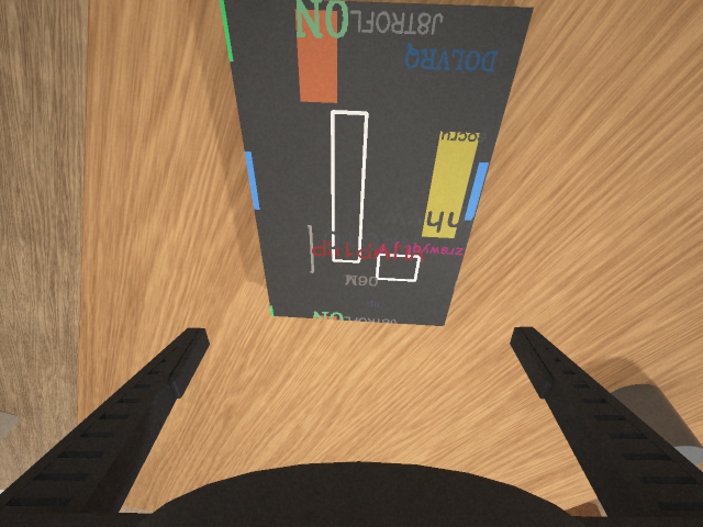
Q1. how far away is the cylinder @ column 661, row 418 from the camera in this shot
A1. 27.9 cm

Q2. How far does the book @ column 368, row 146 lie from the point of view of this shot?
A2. 16.9 cm

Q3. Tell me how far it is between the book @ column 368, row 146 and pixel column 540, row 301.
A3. 17.9 cm

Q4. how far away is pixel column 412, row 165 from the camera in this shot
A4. 17.4 cm

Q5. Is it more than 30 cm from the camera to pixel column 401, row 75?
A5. no

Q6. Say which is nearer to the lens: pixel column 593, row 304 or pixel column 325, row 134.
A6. pixel column 325, row 134

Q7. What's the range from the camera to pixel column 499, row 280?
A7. 24.2 cm

